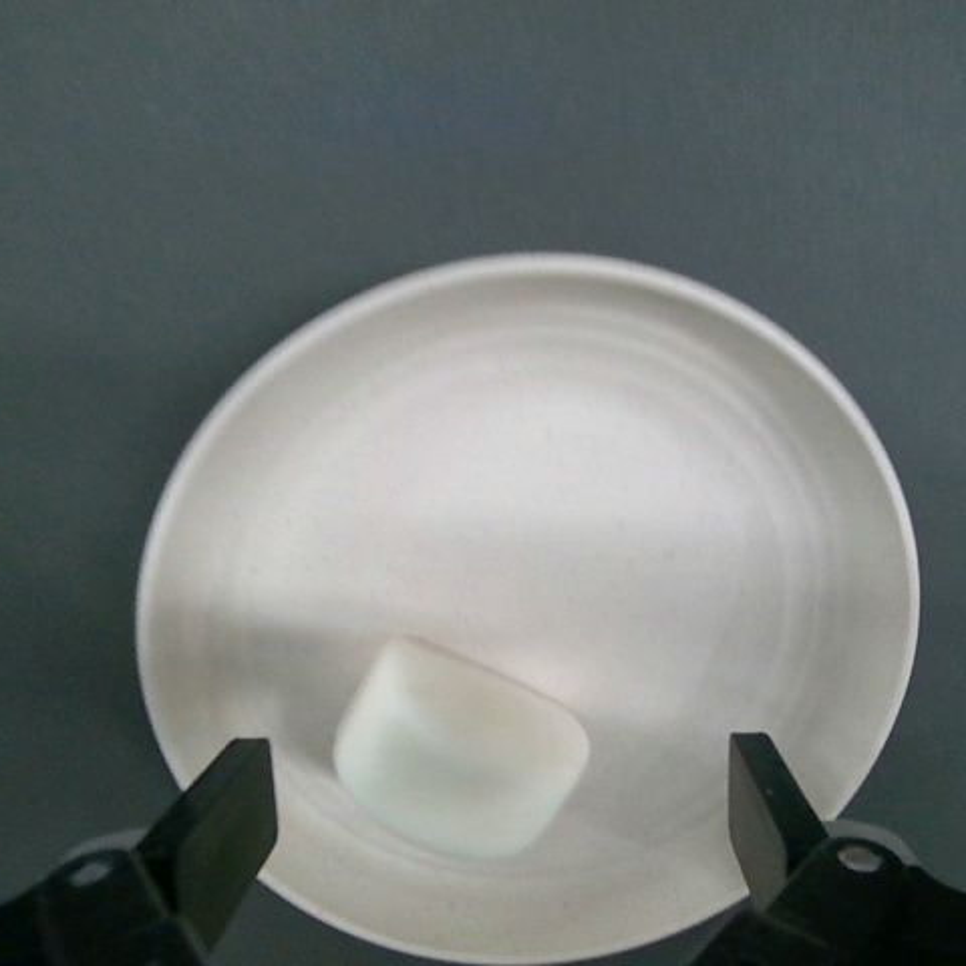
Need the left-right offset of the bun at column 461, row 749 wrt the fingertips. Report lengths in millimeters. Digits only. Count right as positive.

-17

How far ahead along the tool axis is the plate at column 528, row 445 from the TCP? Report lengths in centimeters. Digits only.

4.8

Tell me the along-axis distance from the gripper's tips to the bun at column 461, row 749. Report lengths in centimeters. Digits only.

6.2

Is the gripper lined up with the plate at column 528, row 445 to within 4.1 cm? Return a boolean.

false

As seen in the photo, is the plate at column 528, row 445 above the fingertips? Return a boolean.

true

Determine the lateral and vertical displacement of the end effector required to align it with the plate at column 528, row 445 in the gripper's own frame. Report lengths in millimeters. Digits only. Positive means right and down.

(4, -70)

